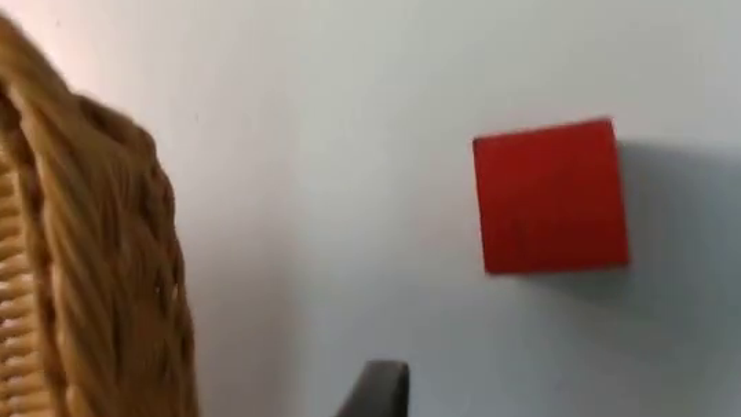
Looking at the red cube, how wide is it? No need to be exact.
5 cm

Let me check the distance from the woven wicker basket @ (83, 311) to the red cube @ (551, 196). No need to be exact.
15 cm

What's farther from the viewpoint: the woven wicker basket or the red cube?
the red cube

